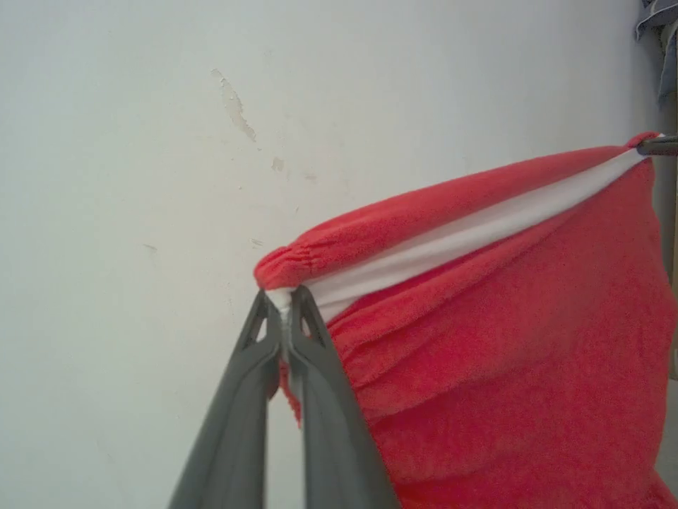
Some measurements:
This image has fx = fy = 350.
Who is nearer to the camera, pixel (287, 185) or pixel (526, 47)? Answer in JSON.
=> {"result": "pixel (287, 185)"}
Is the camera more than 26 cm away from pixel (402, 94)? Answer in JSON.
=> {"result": true}
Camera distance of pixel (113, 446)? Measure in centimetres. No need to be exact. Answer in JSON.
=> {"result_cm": 37}
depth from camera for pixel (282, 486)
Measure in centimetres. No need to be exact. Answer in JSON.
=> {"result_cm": 49}
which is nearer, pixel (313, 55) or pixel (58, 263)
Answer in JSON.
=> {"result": "pixel (58, 263)"}
